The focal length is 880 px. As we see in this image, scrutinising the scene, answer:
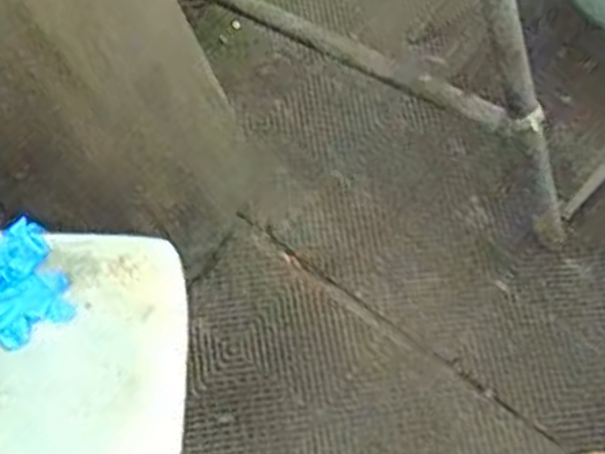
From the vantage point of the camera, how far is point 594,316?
1816mm

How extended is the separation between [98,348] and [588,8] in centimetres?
111.9

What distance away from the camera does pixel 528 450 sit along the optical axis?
1.57 m

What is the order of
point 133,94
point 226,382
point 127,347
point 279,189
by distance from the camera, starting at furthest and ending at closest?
point 279,189, point 226,382, point 133,94, point 127,347

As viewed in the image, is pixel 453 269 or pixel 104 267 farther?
pixel 453 269

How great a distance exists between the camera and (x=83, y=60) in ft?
4.38

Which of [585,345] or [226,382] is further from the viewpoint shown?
[585,345]

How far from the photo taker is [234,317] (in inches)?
64.86

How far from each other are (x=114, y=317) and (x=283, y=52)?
3.133 ft

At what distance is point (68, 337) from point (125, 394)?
0.365 ft

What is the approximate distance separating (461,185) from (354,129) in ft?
0.82

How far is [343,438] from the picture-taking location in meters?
1.58

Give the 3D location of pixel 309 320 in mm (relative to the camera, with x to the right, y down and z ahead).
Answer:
(13, 177, 1683)

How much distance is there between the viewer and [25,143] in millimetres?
1364

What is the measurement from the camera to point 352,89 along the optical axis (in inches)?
73.20

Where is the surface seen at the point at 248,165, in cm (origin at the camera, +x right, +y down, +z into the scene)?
(-10.7, -12.2, 173.2)

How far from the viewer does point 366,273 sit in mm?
1735

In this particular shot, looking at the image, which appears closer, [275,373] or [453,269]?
[275,373]

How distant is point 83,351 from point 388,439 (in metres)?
0.64

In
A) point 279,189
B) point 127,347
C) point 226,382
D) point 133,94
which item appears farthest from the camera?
point 279,189

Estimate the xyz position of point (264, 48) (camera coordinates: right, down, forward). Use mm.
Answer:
(-85, -400, 1971)

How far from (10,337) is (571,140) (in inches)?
54.76

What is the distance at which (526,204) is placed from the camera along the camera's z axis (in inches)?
69.66
